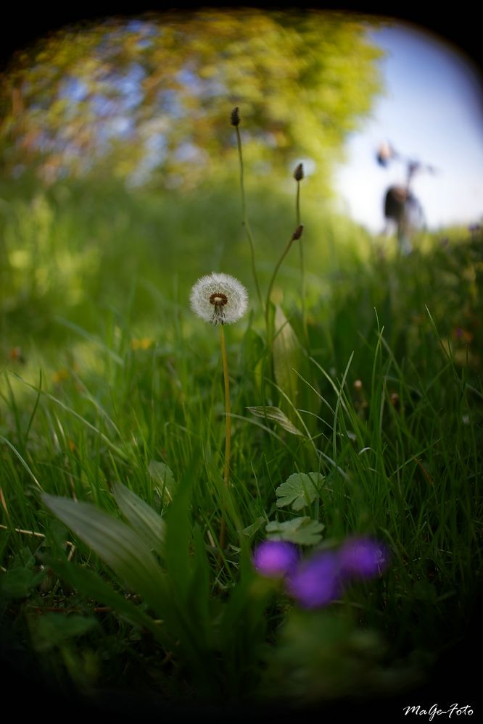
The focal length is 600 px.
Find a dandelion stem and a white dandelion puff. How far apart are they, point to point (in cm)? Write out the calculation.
Dandelion stem: pixel (227, 430), depth ≈ 43.0 cm
White dandelion puff: pixel (219, 298), depth ≈ 43.5 cm
Offset in the image plane ≈ 9.5 cm
Depth offset = 43.5 - 43.0 = 0.5 cm
Straight-line distance = √(offset in the image plane² + depth offset²) = √(9.5² + 0.5²) = 9.5 cm
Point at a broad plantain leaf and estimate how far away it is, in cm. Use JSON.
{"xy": [113, 546], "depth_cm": 37.8}
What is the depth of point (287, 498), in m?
0.458
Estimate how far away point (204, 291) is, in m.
0.441
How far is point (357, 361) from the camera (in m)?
0.652
